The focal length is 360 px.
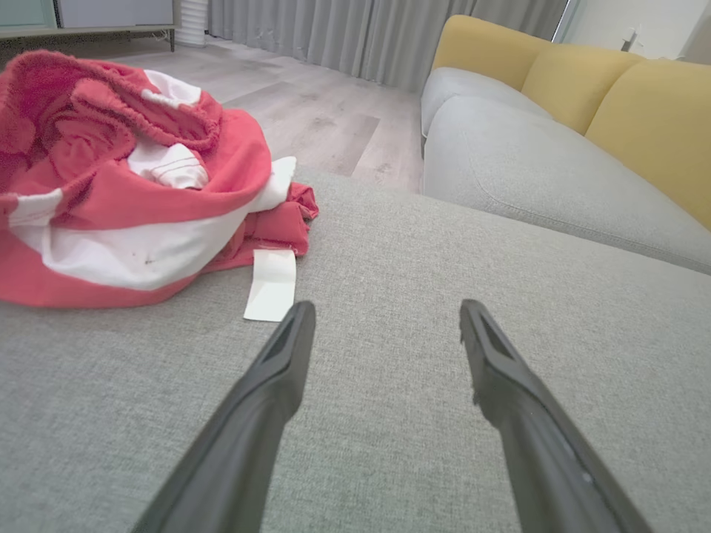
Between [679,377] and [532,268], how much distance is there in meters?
0.129

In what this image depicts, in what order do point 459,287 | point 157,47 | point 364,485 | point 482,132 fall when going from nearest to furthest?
point 364,485, point 459,287, point 482,132, point 157,47

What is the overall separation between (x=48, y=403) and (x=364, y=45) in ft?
12.161

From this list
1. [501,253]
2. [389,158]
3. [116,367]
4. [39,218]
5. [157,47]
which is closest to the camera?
[116,367]

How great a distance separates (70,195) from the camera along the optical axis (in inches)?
7.60

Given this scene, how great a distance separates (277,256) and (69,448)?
13.5 centimetres

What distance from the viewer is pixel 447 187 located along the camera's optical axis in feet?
2.566

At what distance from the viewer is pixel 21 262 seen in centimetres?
18.8

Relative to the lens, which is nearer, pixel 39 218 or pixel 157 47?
pixel 39 218

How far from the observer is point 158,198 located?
0.597 ft

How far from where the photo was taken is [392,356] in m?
0.198

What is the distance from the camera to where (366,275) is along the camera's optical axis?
0.827 ft

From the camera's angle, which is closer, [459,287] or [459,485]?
[459,485]

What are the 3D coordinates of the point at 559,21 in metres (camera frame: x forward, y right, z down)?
(2.891, 1.689, -2.039)

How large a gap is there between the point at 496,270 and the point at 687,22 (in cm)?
198.6

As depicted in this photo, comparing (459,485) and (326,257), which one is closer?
(459,485)

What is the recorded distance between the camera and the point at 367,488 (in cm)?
14.4

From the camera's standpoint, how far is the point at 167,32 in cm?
255.6

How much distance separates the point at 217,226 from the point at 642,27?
245.1cm

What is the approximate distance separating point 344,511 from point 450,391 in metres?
0.078

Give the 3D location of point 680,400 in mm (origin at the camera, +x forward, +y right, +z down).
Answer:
(203, 204, 84)

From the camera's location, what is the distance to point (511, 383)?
7.2cm

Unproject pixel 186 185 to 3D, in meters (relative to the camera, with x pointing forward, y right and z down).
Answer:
(0.194, -0.086, -0.041)
